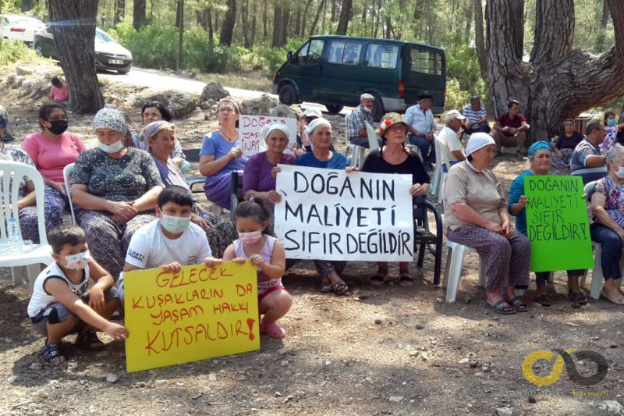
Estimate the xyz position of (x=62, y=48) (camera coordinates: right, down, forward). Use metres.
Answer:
(-5.06, -3.22, 14.15)

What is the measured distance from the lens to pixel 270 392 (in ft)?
12.5

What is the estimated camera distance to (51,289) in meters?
4.04

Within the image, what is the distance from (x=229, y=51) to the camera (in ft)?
97.3

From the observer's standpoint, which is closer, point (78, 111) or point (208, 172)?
point (208, 172)

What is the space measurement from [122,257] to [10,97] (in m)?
14.7

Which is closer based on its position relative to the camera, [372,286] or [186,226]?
[186,226]

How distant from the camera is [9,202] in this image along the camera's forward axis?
511 centimetres

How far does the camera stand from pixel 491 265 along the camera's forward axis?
5371mm

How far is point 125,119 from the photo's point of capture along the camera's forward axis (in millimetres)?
5477

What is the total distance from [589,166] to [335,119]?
28.5ft

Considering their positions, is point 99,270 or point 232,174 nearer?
point 99,270

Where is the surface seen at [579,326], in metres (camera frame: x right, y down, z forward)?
(1.93, 0.85, 5.03)

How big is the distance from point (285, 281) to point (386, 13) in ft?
116

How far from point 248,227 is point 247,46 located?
138 ft

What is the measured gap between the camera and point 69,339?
14.6ft

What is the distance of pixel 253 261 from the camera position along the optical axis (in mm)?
4254

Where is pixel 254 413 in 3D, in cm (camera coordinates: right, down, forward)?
(-29, 105, 359)

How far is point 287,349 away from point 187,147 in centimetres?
774

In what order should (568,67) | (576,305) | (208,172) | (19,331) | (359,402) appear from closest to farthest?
1. (359,402)
2. (19,331)
3. (576,305)
4. (208,172)
5. (568,67)

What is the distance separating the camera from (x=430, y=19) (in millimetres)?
44469

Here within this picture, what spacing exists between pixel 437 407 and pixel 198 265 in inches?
62.3

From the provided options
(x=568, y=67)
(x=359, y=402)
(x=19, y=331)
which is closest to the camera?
(x=359, y=402)
